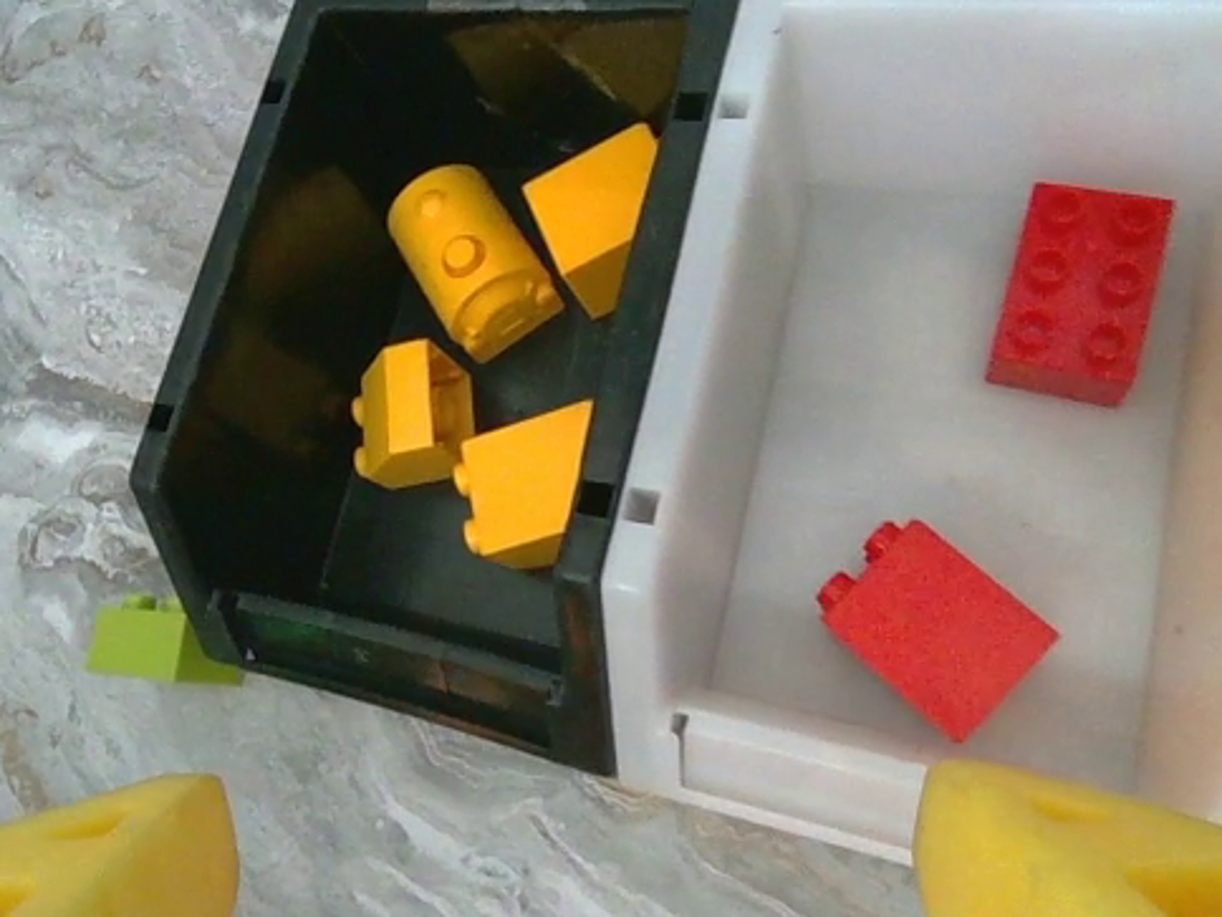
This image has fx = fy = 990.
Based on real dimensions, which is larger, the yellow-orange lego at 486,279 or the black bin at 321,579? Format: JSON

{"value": "black bin"}

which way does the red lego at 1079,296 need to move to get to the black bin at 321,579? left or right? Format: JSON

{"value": "left"}

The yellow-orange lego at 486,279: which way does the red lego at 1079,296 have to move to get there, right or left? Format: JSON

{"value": "left"}

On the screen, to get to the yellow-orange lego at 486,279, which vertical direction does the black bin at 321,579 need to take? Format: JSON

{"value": "up"}

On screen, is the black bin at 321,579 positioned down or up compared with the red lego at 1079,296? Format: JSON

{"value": "down"}

